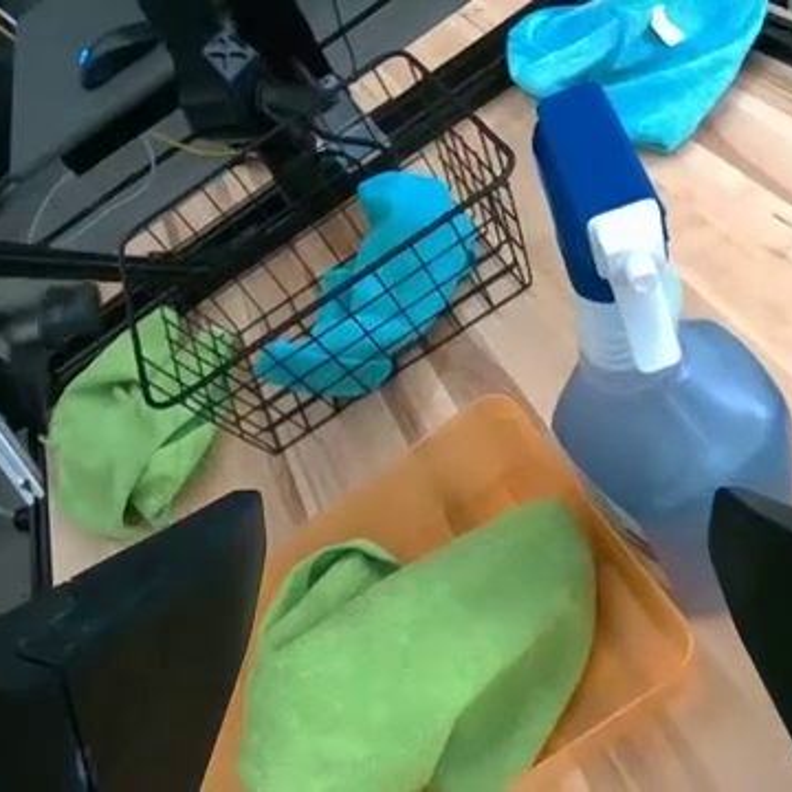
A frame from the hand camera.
**Question:** Would you say the green towel at pixel [423, 656] is left or right of the gripper?
**Answer:** Left

**Question:** Distance from the jaw tips to the green towel at pixel [423, 656] along the approach axis (inches)?
**Answer:** ~6.8 inches

**Question:** How far does the spray bottle sit to either side of the jaws (inches)?
**Answer:** 3.4 inches to the right

**Question:** How far is the spray bottle beyond where the jaws currently end, along the gripper axis (inches)?
**Answer:** ~6.7 inches

